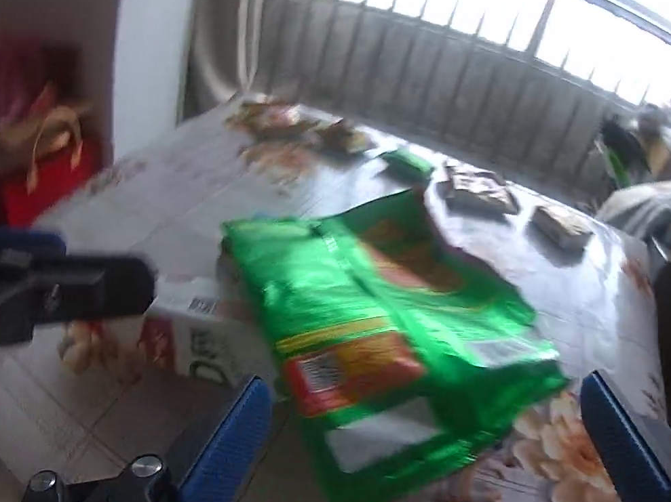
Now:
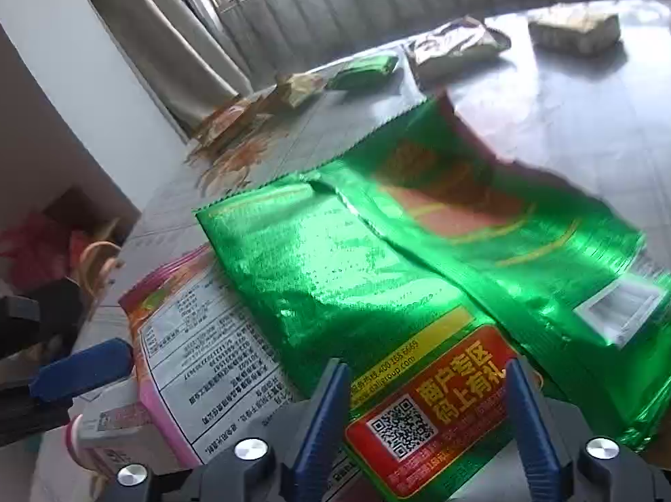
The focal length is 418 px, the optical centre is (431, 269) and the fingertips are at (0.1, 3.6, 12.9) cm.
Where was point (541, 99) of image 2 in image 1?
[521, 261]
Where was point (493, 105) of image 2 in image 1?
[493, 248]
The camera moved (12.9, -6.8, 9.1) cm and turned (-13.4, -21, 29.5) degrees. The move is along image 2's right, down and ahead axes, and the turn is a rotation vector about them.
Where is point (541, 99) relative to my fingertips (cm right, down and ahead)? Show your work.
Match in image 1: (521, 261)
Lens distortion: large, but it has little effect on this depth
With the camera's turn undone = (521, 261) rotated by (13.4, 21, -29.5) degrees = (658, 57)
Shift in x = 658 - 541 = 117 px
Pixels from centre = 658 - 431 = 227 px
Depth = (focal length * move right - pixels from centre * move ahead) / shift = (418 * 12.9 - 227 * 9.1) / 117 = (5392.2 - 2065.7) / 117 = 3326.5 / 117 = 28.4 cm
Right of the camera ≈ 8.1 cm
Down from the camera ≈ -12.6 cm
Offset = (right, down, depth) - fingertips = (8.1, -12.6, 28.4) - (0.1, 3.6, 12.9) = (8.0, -16.2, 15.5) cm
If I closed now, would that point be between the fingertips? no
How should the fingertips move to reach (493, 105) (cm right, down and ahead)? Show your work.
Match in image 1: (493, 248)
Lens distortion: small
With the camera's turn undone = (493, 248) rotated by (13.4, 21, -29.5) degrees = (617, 64)
Shift in x = 617 - 493 = 124 px
Pixels from centre = 617 - 431 = 186 px
Depth = (focal length * move right - pixels from centre * move ahead) / shift = (418 * 12.9 - 186 * 9.1) / 124 = (5392.2 - 1692.6) / 124 = 3699.6 / 124 = 29.8 cm
Right of the camera ≈ 4.7 cm
Down from the camera ≈ -12.5 cm
Offset = (right, down, depth) - fingertips = (4.7, -12.5, 29.8) - (0.1, 3.6, 12.9) = (4.6, -16.1, 16.9) cm
If I closed now, would that point be between the fingertips? no
